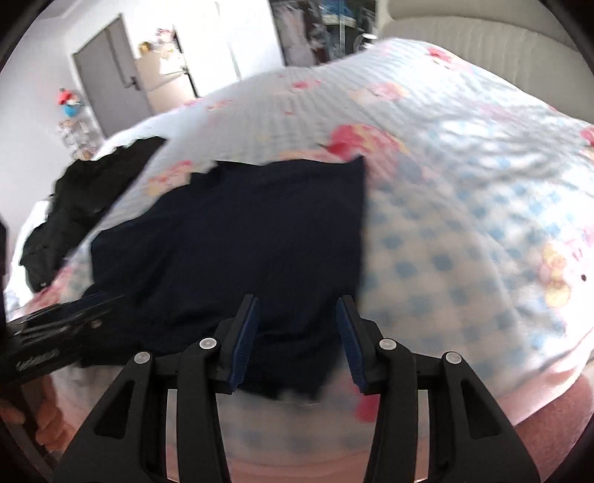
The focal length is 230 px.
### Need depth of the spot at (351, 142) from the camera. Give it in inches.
Estimated at 12.4 inches.

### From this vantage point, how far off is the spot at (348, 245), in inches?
6.9 inches or so.

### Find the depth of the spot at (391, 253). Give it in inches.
Looks like 6.3 inches.

